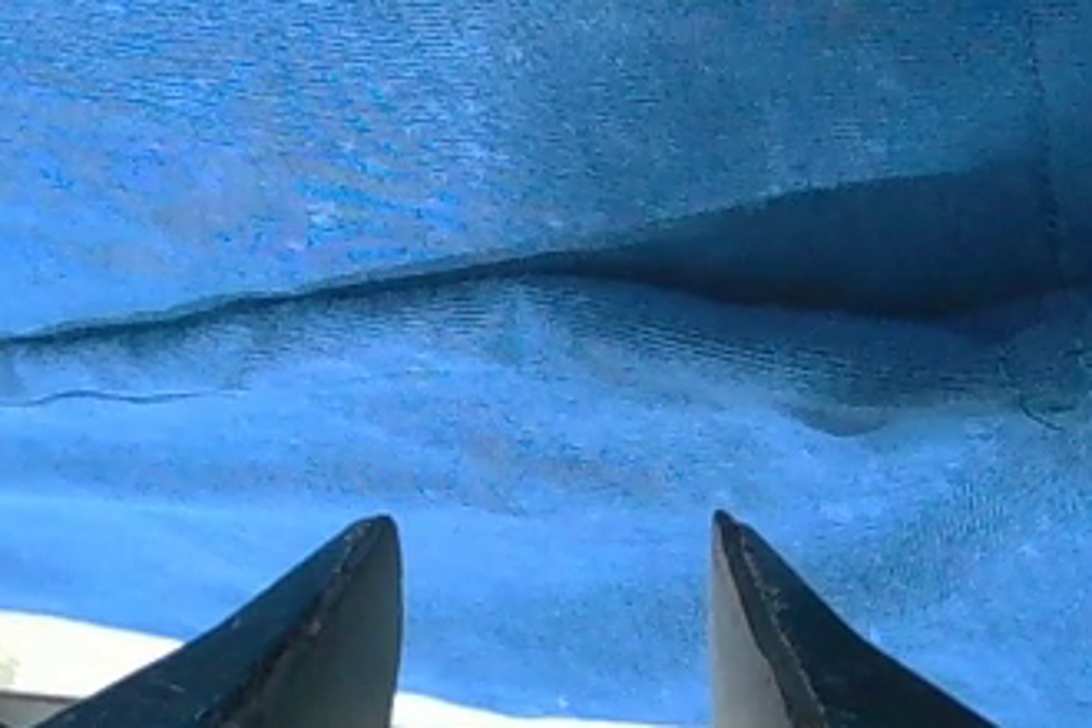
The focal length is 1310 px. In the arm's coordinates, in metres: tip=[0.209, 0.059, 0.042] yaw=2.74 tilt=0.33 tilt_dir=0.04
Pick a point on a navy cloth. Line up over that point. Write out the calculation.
Navy cloth: at (160, 84)
Going straight down, the gripper lands at: (610, 378)
Offset right in the image ~ -0.056 m
Offset up in the image ~ 0.027 m
Image right, in the arm's axes = (cos(yaw), sin(yaw)) = (cos(2.74), sin(2.74)) = (-0.920, 0.391)
Image up, in the arm's axes = (-sin(yaw), cos(yaw)) = (-0.391, -0.920)
Move = offset right * image right + offset up * image up = -0.056 * (-0.920, 0.391) + 0.027 * (-0.391, -0.920) = (0.041, -0.047) m
New position = tip + move = (0.209, 0.059) + (0.041, -0.047) = (0.250, 0.012) m
Length of the move = sqrt(0.041**2 + (-0.047)**2) = 0.062 m
Already lined up (within 0.02 m)? 0.062 >= 0.02, so no
